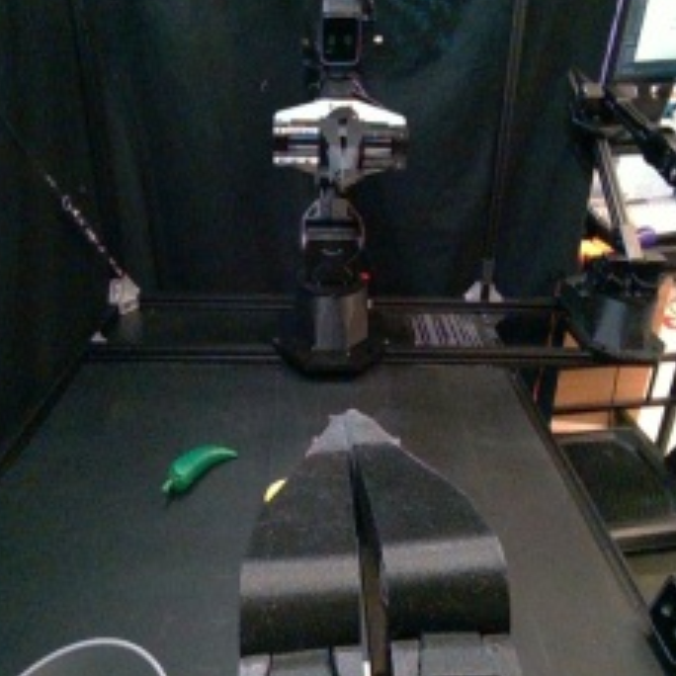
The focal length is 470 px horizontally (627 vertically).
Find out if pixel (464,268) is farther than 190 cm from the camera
No.
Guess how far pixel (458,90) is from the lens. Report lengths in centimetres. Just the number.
94.0
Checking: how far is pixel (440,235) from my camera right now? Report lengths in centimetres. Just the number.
104.1
